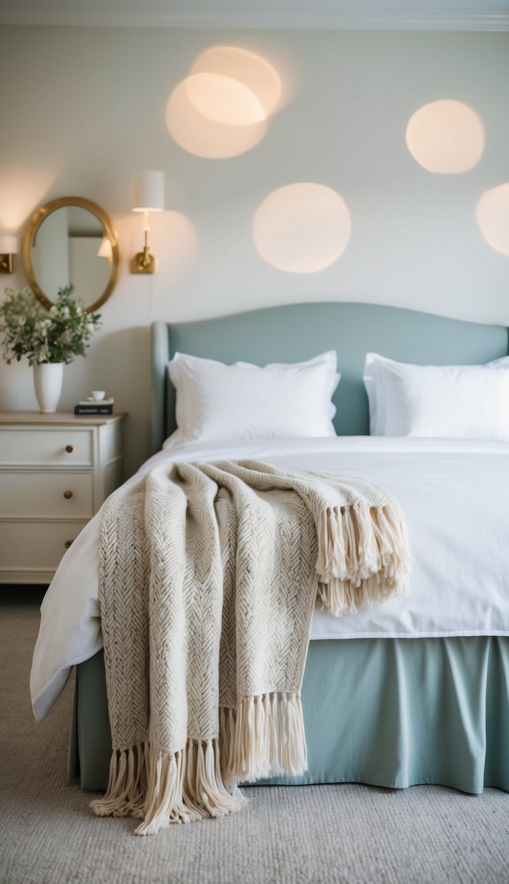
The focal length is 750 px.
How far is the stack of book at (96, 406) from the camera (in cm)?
348.8
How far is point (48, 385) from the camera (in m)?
3.504
